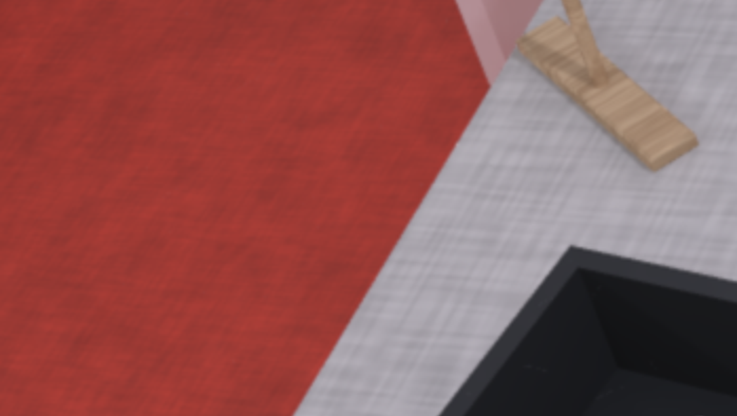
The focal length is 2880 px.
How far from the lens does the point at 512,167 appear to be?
1621mm

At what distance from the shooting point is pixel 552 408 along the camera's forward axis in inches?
56.07

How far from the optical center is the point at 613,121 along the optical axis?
1.601 metres

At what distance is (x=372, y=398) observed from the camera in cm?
151.5
